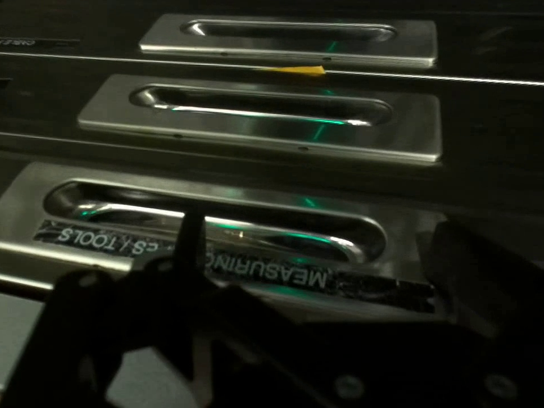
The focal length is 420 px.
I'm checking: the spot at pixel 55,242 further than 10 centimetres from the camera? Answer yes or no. yes
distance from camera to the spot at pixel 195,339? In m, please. 0.097 metres from the camera.
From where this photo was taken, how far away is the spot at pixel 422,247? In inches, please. Maybe 6.8 inches.
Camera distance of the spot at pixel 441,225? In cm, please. I'd estimate 16.0 centimetres.
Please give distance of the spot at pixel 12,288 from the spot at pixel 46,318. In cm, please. About 10.6 centimetres apart.
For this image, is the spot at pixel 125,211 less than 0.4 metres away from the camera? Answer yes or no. yes
